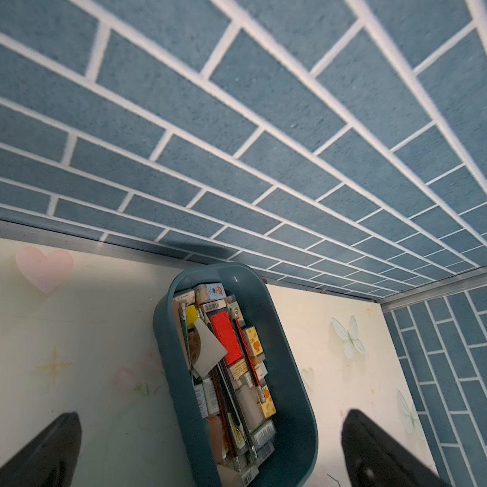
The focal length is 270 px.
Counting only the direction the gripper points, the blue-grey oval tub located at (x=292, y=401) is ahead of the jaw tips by 18 cm.
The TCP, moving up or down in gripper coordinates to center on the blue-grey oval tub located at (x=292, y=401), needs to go 23 cm down.
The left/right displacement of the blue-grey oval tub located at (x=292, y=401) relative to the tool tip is 11 cm to the right.
